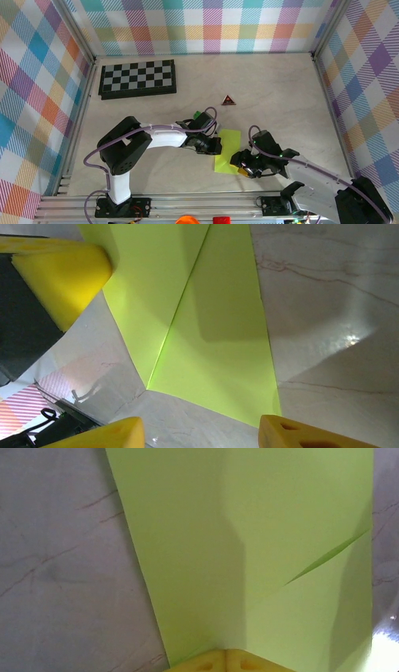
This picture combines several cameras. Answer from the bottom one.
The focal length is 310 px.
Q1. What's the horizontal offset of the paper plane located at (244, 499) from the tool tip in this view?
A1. right: 0.5 centimeters

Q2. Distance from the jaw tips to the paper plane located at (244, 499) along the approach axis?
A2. 1.5 centimeters

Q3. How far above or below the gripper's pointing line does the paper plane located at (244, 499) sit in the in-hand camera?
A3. up: 4.7 centimeters

